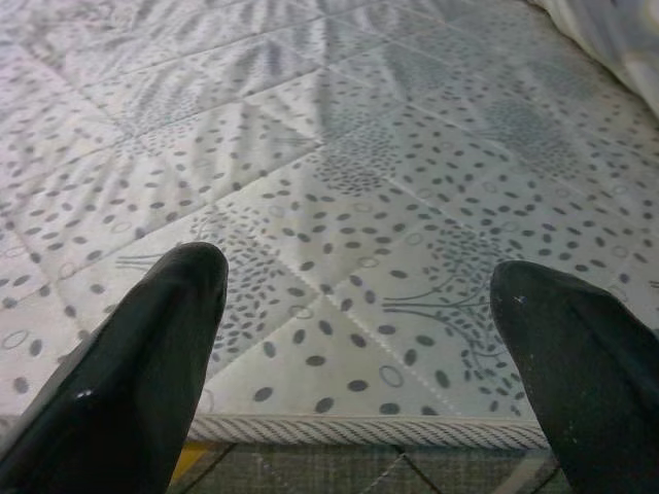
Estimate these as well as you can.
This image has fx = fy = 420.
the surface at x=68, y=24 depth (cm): 46
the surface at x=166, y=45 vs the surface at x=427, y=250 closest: surface at x=427, y=250
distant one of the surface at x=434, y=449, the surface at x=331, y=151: surface at x=331, y=151
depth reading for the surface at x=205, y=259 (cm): 9
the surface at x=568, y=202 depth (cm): 29
